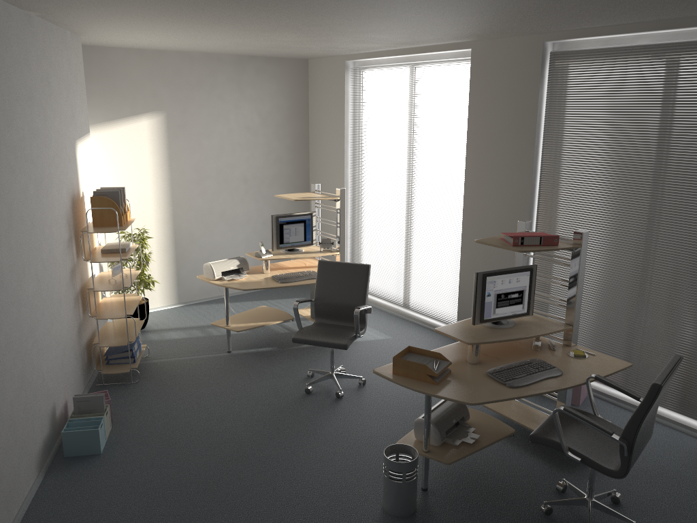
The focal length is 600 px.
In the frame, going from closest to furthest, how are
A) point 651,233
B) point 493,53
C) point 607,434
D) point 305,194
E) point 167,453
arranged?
point 607,434
point 167,453
point 651,233
point 493,53
point 305,194

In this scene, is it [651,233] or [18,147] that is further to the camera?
[651,233]

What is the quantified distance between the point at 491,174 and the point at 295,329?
2.68m

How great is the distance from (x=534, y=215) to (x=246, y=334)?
3.22m

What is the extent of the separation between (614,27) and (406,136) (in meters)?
2.67

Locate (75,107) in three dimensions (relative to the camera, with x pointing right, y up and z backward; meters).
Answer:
(-2.36, 1.33, -5.21)

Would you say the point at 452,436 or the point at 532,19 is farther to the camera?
the point at 532,19

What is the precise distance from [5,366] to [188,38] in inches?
135

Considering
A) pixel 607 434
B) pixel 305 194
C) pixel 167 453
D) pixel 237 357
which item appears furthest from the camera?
pixel 305 194

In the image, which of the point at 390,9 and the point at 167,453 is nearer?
the point at 390,9

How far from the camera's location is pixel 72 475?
4.00 meters

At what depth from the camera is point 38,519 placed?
11.7 feet

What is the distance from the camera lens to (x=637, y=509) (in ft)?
12.1

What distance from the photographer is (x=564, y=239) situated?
4253 mm

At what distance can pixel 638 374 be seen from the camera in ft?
16.1

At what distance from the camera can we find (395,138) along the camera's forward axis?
269 inches

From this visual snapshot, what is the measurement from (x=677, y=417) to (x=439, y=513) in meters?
2.30

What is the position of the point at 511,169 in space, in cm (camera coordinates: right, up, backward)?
(150, 84, -555)

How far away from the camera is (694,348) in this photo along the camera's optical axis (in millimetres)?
4526

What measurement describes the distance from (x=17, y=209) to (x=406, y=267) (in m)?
4.26

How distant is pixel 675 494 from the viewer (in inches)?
152

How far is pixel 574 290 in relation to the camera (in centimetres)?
422

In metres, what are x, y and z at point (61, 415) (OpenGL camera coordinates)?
(-2.14, -1.15, -4.51)
